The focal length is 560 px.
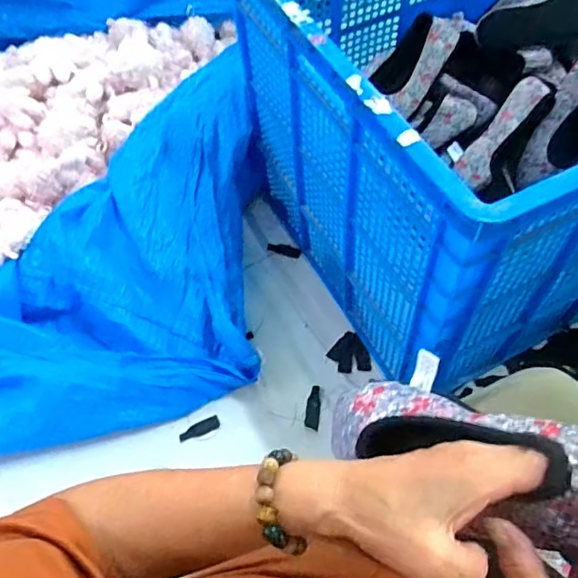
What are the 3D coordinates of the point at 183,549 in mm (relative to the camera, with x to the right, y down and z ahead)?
(-61, 151, 316)

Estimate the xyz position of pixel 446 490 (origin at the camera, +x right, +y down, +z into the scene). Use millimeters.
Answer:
(76, 97, 258)

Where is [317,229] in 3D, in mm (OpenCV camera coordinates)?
(56, -109, 1058)

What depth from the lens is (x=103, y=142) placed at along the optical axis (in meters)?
1.24

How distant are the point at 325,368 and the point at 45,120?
0.77m

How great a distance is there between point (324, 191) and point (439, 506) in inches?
28.50

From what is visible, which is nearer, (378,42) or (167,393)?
(167,393)

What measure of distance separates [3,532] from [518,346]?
3.002 ft

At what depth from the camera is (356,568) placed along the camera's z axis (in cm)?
39.6

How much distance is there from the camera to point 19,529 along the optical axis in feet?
1.02

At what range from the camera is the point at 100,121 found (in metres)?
1.24

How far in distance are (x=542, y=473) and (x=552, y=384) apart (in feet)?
0.89

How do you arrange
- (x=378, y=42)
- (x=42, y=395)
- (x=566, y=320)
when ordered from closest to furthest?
(x=42, y=395), (x=566, y=320), (x=378, y=42)

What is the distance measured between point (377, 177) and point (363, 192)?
0.191ft

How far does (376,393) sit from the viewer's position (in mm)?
442

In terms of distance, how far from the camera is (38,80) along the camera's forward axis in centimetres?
125.3

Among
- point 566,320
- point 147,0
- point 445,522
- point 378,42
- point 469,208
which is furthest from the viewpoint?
point 147,0

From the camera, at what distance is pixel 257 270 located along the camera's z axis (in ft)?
3.90

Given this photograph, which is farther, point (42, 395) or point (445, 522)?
point (42, 395)

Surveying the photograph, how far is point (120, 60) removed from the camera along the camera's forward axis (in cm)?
127.2

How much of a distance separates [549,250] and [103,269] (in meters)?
0.75

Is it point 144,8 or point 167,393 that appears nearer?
point 167,393

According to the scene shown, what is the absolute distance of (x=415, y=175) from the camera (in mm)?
619
